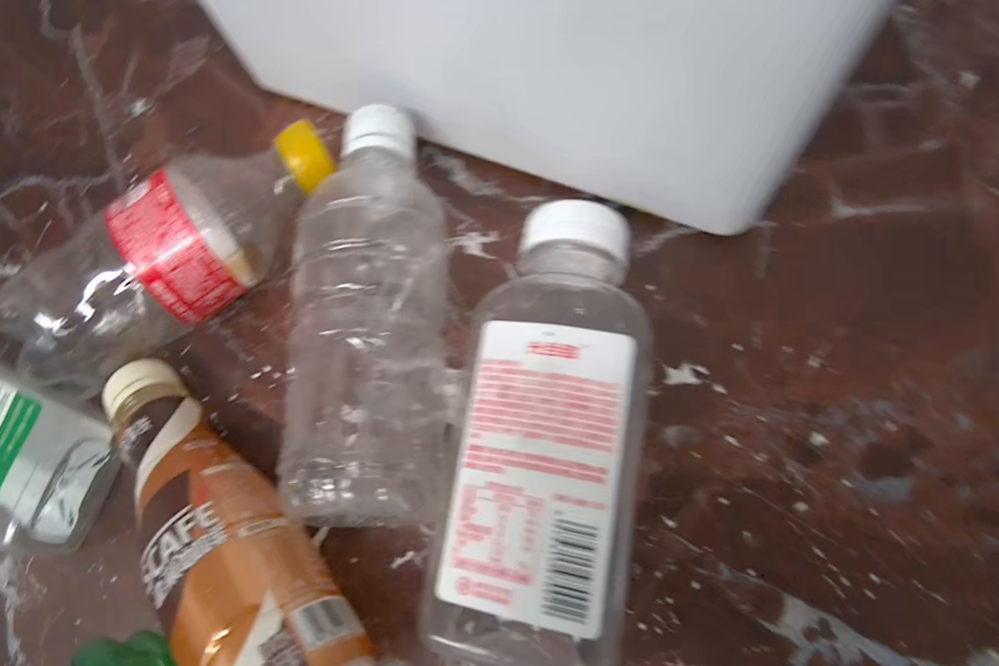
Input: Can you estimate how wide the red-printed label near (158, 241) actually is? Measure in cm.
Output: 3.2
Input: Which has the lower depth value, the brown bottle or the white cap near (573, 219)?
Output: brown bottle
